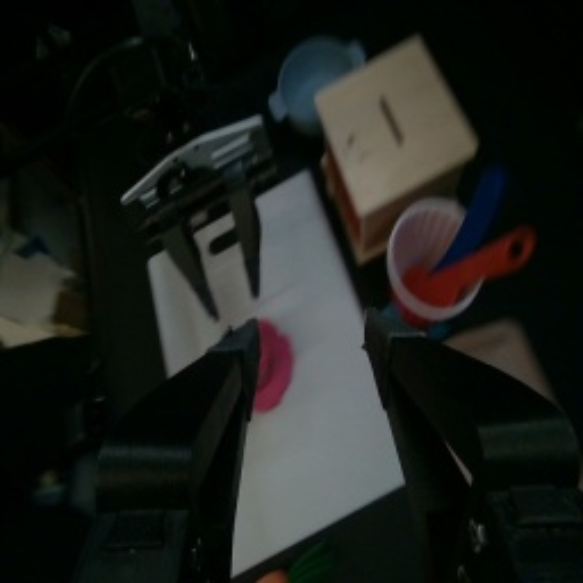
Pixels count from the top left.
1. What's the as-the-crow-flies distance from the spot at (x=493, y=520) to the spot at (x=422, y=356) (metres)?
0.039
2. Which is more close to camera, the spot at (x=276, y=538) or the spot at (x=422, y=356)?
spot at (x=422, y=356)
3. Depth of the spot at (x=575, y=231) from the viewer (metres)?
0.417
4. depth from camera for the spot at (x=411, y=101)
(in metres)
0.396
